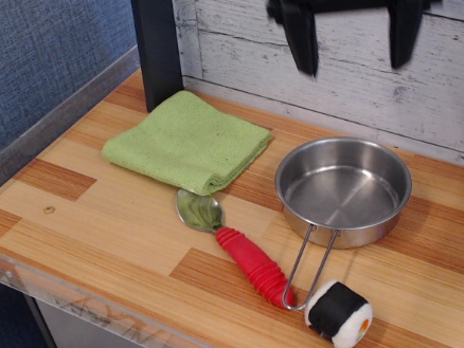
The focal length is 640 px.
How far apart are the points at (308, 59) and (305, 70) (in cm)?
0.8
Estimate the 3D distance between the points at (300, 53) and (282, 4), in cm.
3.1
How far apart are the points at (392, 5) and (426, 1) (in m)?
0.019
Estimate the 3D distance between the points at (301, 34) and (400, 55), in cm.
6.2
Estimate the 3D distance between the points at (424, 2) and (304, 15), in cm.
7.0
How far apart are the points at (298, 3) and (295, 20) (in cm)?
1.0
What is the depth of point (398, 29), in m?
0.375
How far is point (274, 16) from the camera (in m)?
0.385
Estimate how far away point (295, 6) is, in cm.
37.0
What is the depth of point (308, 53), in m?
0.392
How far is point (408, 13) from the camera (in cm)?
36.7
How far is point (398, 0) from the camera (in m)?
0.365
